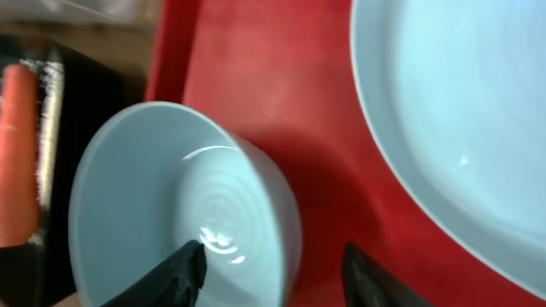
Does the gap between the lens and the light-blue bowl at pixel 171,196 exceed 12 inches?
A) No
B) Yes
A
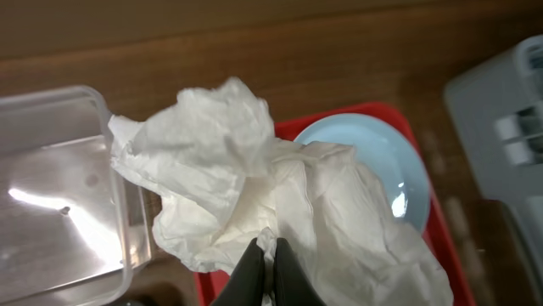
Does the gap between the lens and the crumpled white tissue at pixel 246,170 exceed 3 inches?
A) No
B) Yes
B
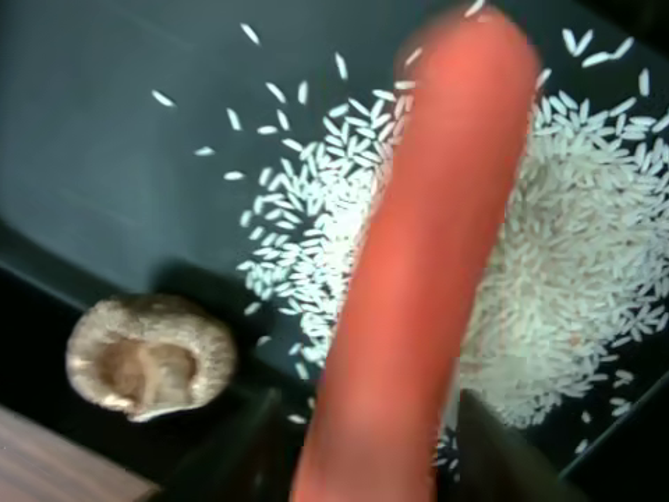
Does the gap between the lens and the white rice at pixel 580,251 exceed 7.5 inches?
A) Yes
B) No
B
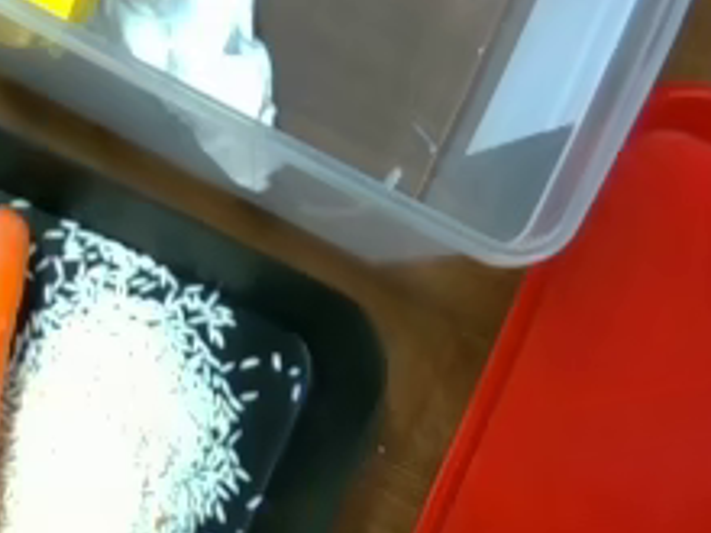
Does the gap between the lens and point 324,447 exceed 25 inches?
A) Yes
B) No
B
